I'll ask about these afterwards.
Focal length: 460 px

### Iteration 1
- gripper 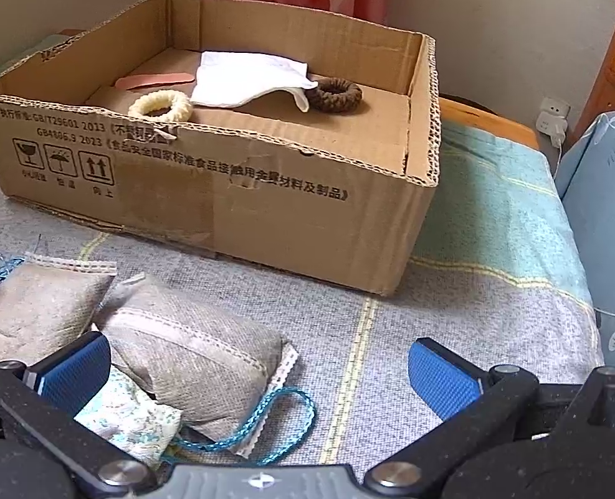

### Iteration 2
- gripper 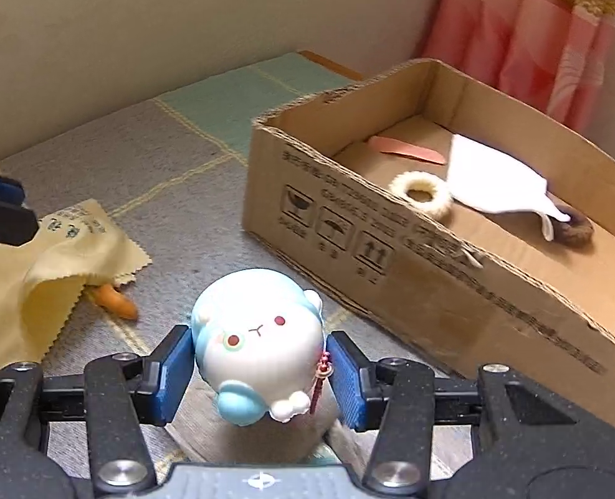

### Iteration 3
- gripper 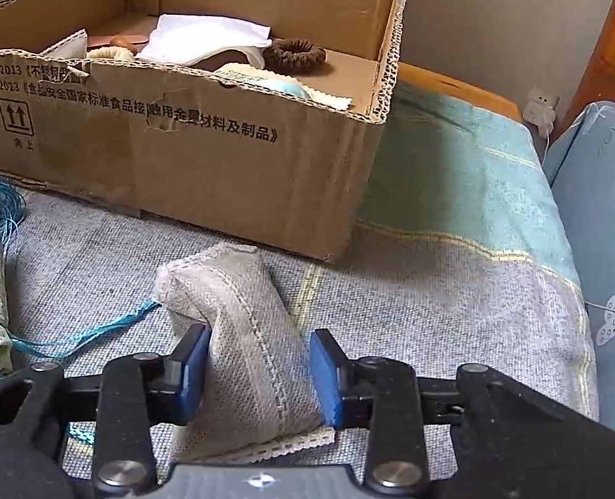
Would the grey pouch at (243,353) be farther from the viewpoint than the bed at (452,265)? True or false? False
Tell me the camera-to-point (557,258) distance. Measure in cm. 24.9 centimetres
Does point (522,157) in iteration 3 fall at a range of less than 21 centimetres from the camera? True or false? False
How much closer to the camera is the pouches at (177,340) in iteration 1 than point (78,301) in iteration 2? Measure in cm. 3.8 centimetres
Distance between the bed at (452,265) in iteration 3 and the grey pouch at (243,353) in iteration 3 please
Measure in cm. 13.3 centimetres
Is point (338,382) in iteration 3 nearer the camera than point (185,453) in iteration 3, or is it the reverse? Point (338,382) in iteration 3
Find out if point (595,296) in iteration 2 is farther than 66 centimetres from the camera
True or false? False
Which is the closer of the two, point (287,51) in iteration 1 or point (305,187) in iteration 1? Point (305,187) in iteration 1
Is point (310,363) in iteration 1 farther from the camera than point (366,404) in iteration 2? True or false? True
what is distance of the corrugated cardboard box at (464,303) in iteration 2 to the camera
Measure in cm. 20.9 centimetres
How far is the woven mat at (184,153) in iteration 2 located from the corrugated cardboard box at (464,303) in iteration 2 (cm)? 22.7 centimetres
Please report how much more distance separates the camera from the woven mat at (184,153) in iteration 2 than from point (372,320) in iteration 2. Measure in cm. 7.6 centimetres
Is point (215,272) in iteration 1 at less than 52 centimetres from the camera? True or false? True
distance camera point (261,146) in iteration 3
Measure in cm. 17.0 centimetres
